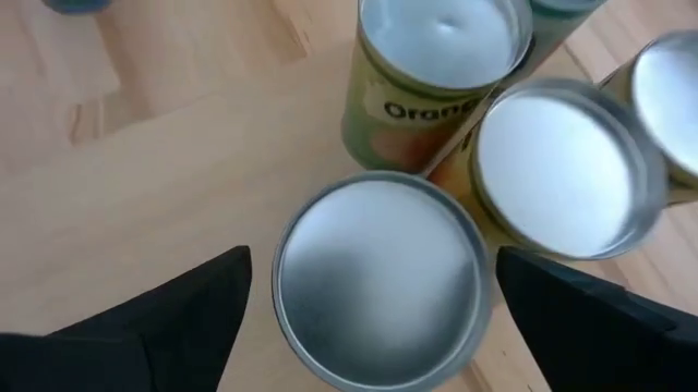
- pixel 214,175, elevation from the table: 0 cm
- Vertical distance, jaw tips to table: 9 cm
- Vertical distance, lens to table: 20 cm
